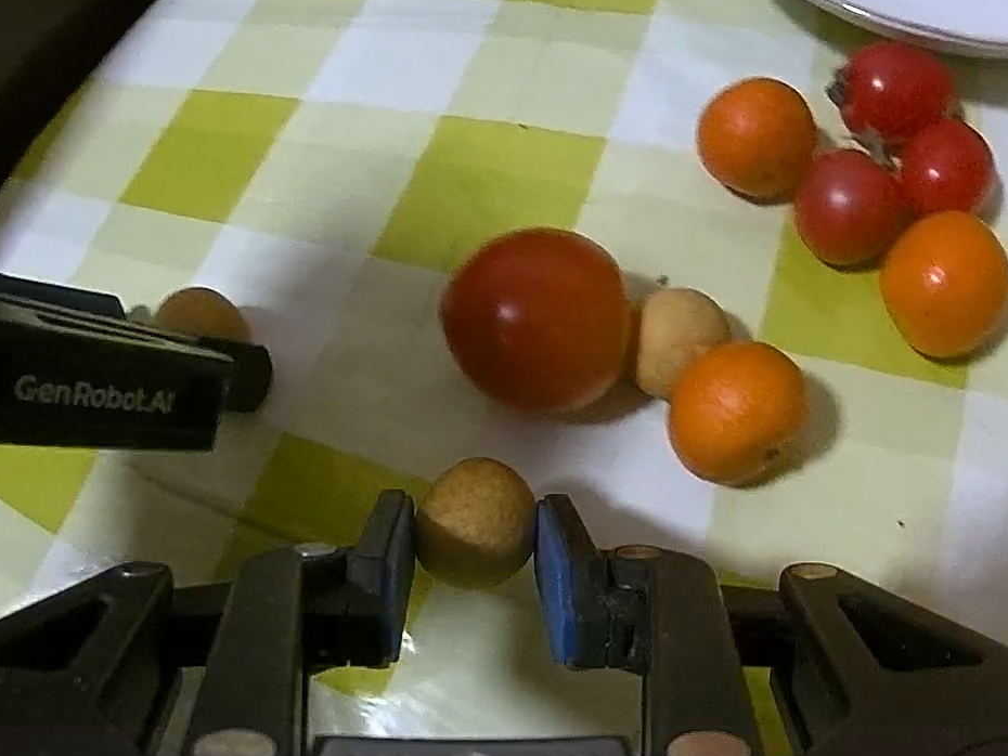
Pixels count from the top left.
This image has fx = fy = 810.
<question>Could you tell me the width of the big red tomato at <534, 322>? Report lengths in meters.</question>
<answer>About 0.041 m</answer>
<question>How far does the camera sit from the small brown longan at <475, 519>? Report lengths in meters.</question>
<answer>About 0.135 m</answer>
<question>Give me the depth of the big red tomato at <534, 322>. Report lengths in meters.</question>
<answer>About 0.171 m</answer>
